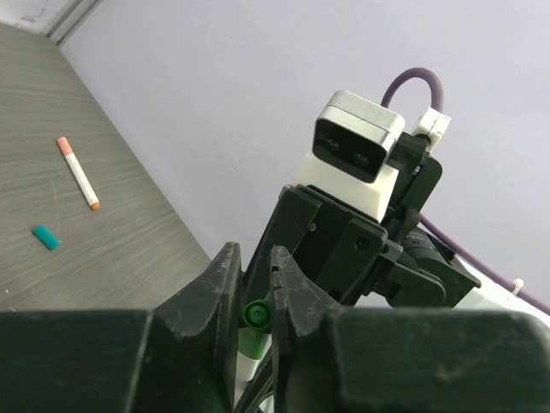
Estimate the camera's range to the point at (x=174, y=103).
Roughly 0.695m.
what is distance of the point at (x=154, y=29) to the camera
Roughly 0.678m.
Pick the nearer of the point at (x=424, y=242) and the point at (x=116, y=269).
The point at (x=424, y=242).
Between the point at (x=6, y=68) and the point at (x=379, y=233), which is further from where the shot was taken?
The point at (x=6, y=68).
